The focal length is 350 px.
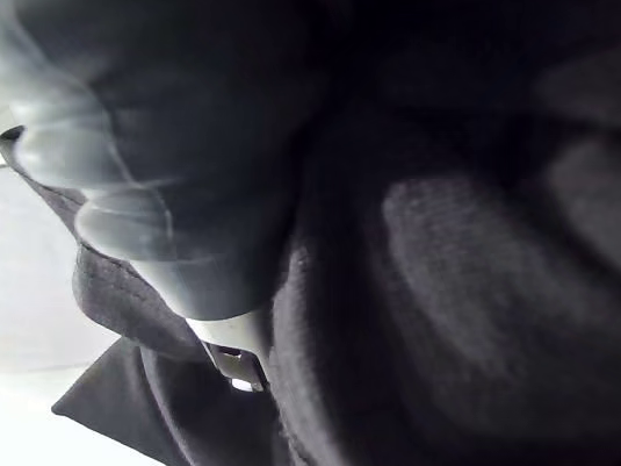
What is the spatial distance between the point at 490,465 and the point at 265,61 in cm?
7.1

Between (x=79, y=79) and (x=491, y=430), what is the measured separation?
0.248 feet

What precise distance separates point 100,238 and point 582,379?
8.0 centimetres

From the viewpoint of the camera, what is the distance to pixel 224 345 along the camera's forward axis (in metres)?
0.074

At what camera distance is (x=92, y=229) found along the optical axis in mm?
59

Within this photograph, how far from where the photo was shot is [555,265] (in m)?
0.052

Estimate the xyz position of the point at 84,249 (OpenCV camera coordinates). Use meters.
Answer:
(-0.067, 0.005, 0.104)

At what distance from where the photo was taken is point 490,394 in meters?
0.054

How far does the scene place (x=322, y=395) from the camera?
0.056m

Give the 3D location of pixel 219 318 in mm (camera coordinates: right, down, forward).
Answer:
(-18, 17, 70)

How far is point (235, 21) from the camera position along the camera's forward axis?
0.140 feet

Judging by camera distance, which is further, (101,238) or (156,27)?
(101,238)

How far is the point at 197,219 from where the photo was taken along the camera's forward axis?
5.7 centimetres

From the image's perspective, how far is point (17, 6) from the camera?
0.035 meters

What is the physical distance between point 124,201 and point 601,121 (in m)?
0.076

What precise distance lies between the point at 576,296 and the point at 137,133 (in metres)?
0.066

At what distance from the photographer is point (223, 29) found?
43mm

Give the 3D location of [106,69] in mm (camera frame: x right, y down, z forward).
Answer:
(-23, -18, 40)
